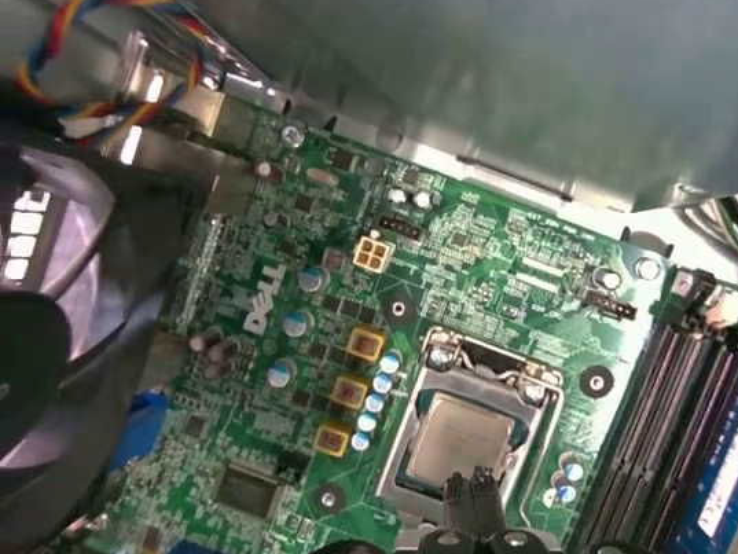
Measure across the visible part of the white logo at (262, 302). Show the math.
Real size ≈ 2.4 cm
Edge pixels: (252, 331), (275, 268)
Size in the image = √((275 − 252)² + (331 − 268)²) = 67 px
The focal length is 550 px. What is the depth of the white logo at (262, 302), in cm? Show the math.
Depth = focal length × real size / size in the image = 550 × 2.4 / 67 = 19.7 cm
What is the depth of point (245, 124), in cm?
18.5
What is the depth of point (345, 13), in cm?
9.5
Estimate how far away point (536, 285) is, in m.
0.193
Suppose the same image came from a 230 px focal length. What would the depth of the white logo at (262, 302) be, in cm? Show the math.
Depth = focal length × real size / size in the image = 230 × 2.4 / 67 = 8.2 cm
